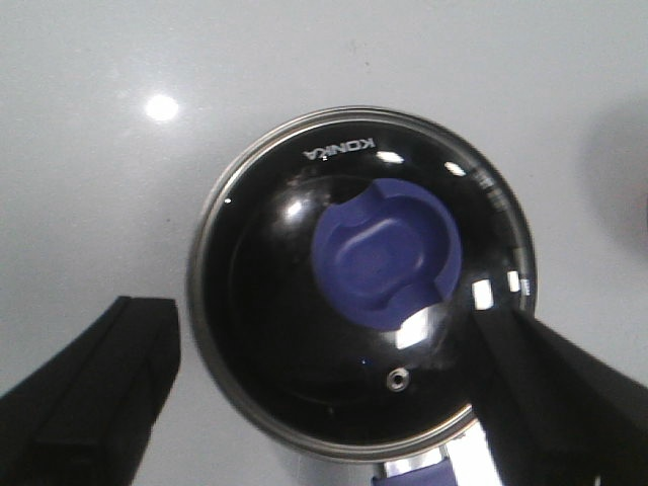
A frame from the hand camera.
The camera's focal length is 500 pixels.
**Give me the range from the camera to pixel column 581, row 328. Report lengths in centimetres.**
33.7 cm

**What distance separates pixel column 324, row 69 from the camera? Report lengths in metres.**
0.367 m

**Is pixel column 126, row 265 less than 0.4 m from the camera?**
Yes

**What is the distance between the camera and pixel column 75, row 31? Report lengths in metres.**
0.359 m

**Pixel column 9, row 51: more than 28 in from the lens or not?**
No

